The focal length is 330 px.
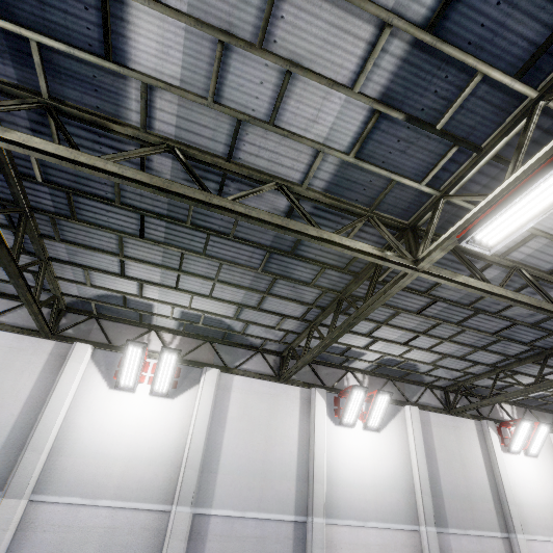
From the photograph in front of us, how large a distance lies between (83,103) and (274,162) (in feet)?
10.2

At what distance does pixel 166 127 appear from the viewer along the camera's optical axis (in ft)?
18.1

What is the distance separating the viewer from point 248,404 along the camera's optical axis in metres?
11.3

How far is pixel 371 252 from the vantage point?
19.3 feet

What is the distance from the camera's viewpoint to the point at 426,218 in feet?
20.8

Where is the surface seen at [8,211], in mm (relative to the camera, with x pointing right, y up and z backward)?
(-5162, 1254, -6655)

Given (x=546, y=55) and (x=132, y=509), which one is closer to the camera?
(x=546, y=55)

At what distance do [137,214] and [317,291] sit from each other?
4.80m

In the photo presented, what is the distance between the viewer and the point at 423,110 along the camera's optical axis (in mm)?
4863

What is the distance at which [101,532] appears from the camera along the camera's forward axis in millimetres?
8481

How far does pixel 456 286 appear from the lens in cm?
634

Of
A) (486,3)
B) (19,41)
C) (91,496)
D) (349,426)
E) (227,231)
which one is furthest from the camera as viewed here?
(349,426)

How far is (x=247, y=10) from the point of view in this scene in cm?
413

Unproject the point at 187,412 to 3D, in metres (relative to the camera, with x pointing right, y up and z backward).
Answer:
(-2.78, -4.28, -10.57)

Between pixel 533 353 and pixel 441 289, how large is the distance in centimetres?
563

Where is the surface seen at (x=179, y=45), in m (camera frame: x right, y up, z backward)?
(-1.29, 3.09, -4.52)

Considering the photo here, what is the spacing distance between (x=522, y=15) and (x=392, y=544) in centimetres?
1336

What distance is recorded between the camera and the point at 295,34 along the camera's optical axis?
427 centimetres

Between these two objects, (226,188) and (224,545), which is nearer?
(226,188)

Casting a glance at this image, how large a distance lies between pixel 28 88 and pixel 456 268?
8.84 metres

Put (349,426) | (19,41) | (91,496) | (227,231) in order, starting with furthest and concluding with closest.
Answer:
(349,426) → (91,496) → (227,231) → (19,41)

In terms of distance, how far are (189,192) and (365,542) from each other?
11532 millimetres

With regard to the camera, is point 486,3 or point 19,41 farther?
point 19,41
